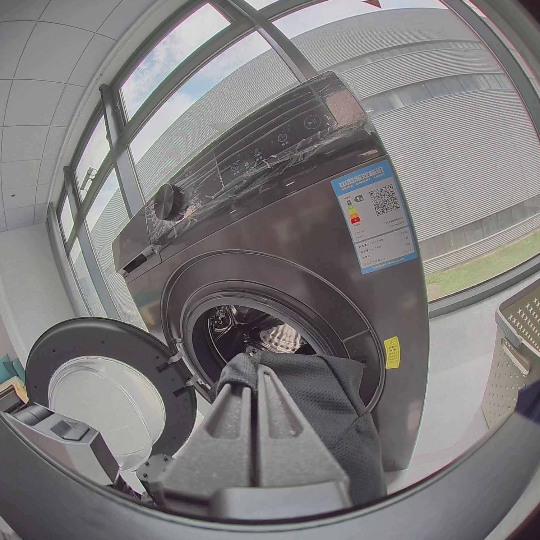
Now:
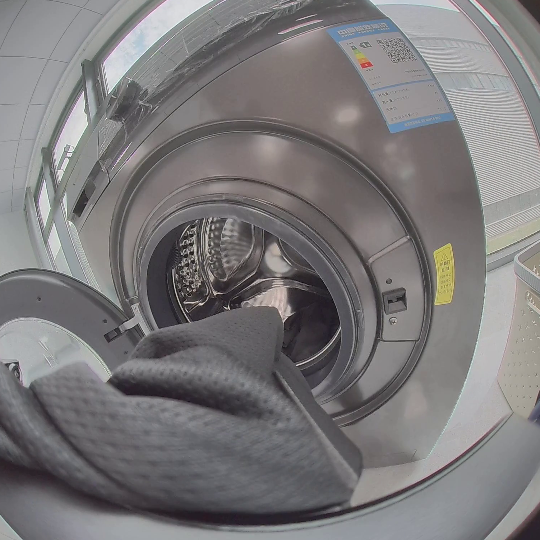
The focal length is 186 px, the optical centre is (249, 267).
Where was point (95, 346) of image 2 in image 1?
[149, 376]
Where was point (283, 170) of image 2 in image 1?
[290, 286]
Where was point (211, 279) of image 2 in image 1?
[234, 312]
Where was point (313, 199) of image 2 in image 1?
[308, 304]
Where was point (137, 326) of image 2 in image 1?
[180, 360]
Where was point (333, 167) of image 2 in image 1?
[321, 289]
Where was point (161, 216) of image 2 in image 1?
[205, 295]
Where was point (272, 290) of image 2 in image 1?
[286, 324]
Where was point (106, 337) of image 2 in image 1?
[157, 369]
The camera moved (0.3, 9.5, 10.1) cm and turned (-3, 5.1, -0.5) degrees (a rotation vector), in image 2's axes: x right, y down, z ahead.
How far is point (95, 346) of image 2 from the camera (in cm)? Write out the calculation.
Same point in image 1: (149, 376)
Lens distortion: too large to triangulate
Estimated depth ≈ 25.1 cm
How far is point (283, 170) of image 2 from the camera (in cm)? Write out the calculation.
Same point in image 1: (290, 286)
Lens distortion: too large to triangulate
Estimated depth ≈ 14.6 cm
